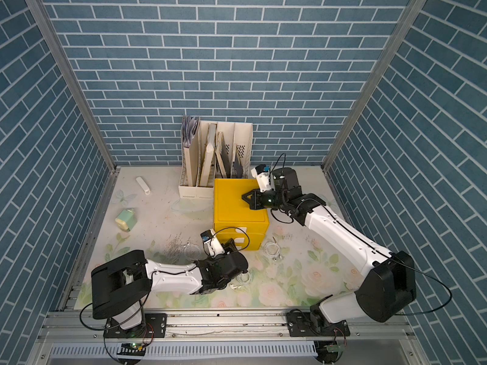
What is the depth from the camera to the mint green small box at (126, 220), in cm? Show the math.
Edges: (124, 208), (127, 231)
Real size ≈ 9.7 cm
Size in pixels = √((127 - 124)² + (231 - 208)²) = 23 px
Focal length ≈ 220 px
Depth = focal length × real size / size in pixels = 220 × 9.7 / 23 = 92.8 cm
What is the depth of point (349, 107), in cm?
101.1
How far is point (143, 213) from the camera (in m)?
1.041
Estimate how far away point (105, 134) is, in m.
1.115
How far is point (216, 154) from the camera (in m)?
1.008
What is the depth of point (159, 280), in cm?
47.7
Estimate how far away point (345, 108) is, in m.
1.009
